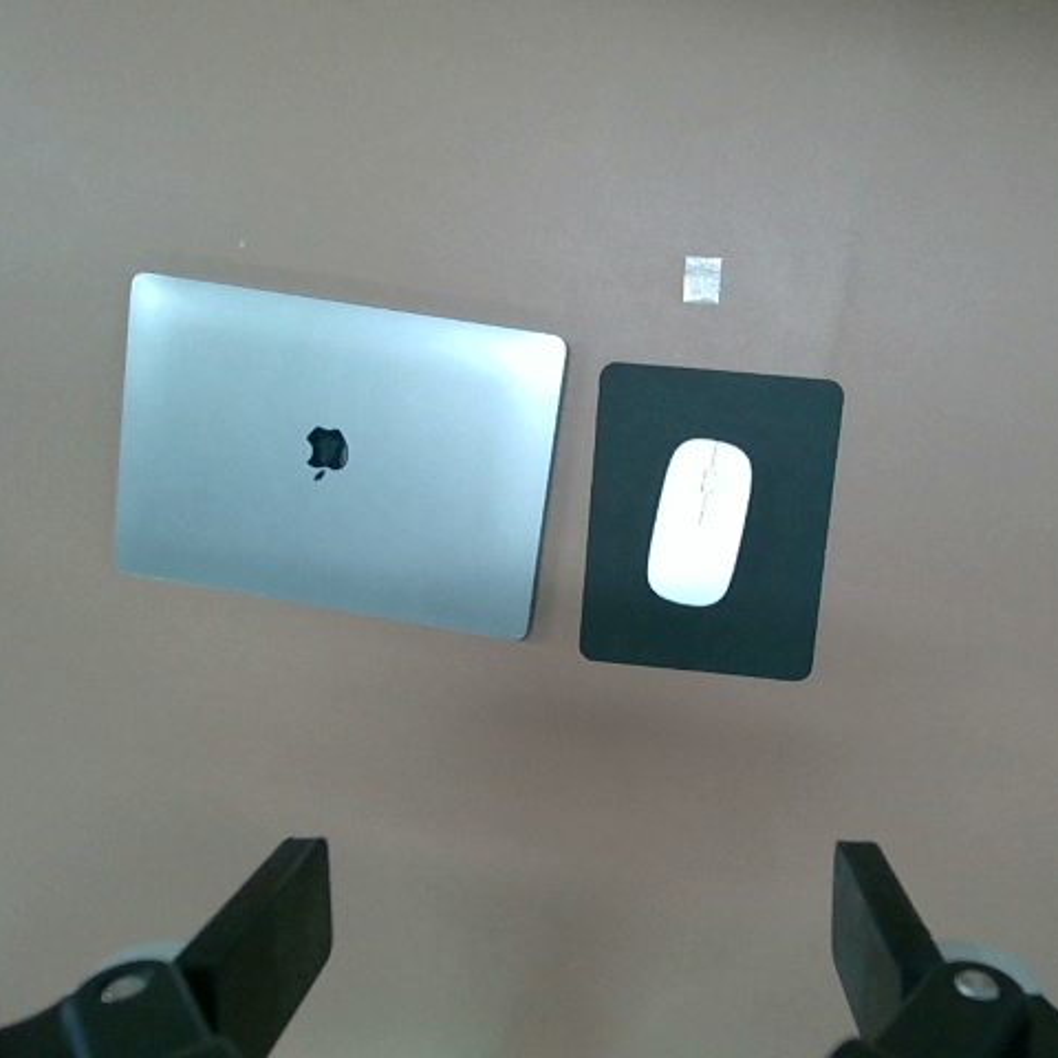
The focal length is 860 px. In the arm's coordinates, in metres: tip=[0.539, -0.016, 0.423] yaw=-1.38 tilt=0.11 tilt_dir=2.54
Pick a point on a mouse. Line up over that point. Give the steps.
Mouse: at (699, 523)
Going straight down, the gripper lands at: (673, 524)
Error right in the picture ≈ 0.017 m
Error up in the picture ≈ 0.001 m
Picture right, in the arm's axes = (cos(yaw), sin(yaw)) = (cos(-1.38), sin(-1.38)) = (0.190, -0.982)
Picture up, in the arm's axes = (-sin(yaw), cos(yaw)) = (0.982, 0.190)
Move = error right × picture right + error up × picture up = 0.017 × (0.190, -0.982) + 0.001 × (0.982, 0.190) = (0.004, -0.017) m
Target = tip + move = (0.539, -0.016) + (0.004, -0.017) = (0.543, -0.033) m
Distance to move = √(0.004² + (-0.017)²) = 0.017 m
Lined up before the move (within 0.02 m)? 0.017 < 0.02, so yes
